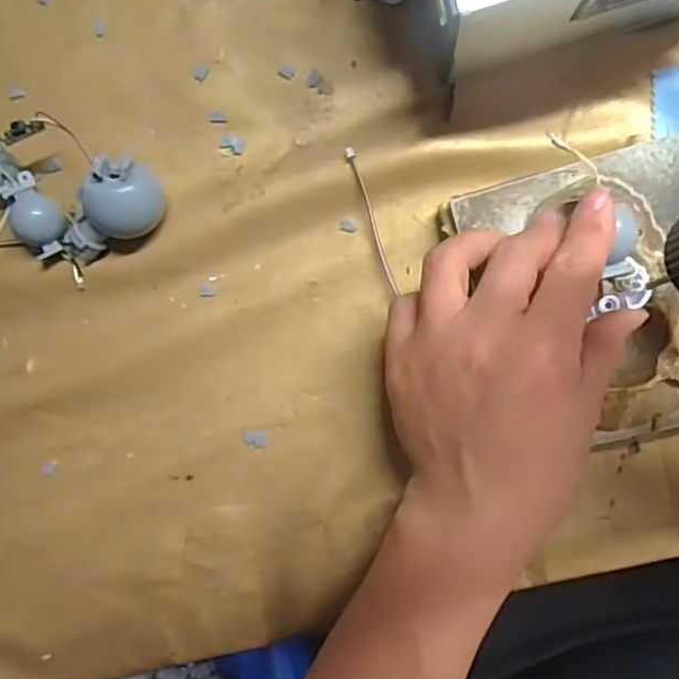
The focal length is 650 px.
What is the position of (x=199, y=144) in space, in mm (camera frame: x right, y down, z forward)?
(-68, -94, 308)

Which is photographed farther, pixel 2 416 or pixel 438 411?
pixel 2 416

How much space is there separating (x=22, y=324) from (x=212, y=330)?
99mm

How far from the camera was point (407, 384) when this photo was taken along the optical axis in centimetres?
23.8

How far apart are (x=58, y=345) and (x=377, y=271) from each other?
164mm

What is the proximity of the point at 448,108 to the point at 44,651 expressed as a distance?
0.336 m

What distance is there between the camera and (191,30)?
31.0 centimetres

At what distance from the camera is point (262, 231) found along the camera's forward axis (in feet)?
1.000

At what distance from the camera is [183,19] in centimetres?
31.1

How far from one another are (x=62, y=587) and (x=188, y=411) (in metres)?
0.115

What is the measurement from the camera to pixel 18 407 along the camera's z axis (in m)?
0.331

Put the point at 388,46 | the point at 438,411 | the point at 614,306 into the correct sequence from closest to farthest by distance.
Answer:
the point at 438,411
the point at 614,306
the point at 388,46

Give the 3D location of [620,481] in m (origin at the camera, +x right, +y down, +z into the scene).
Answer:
(0.126, 0.064, 0.298)

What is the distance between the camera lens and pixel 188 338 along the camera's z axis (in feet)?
1.033

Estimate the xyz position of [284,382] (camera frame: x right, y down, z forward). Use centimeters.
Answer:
(-2.7, 2.1, 31.2)

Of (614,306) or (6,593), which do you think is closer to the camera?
(614,306)

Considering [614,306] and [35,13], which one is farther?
[35,13]

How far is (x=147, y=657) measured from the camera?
0.329 meters

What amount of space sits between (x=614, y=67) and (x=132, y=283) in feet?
0.799

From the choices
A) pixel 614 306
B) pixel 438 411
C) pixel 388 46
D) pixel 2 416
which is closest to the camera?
pixel 438 411

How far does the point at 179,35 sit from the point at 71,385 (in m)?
0.182

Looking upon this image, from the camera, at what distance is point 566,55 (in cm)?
29.3

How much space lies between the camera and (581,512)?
11.71 inches
